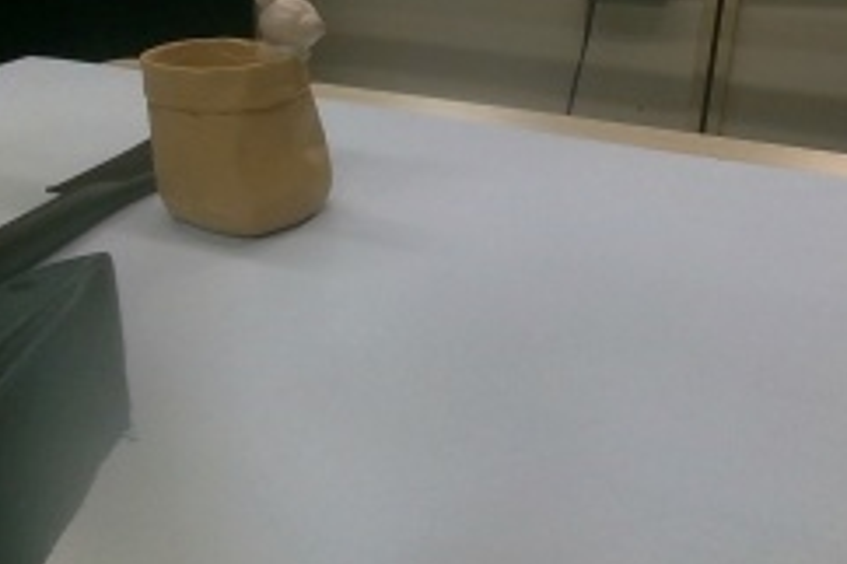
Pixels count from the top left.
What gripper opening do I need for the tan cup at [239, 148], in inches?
2.9 inches

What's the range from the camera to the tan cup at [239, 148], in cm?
33.1 centimeters

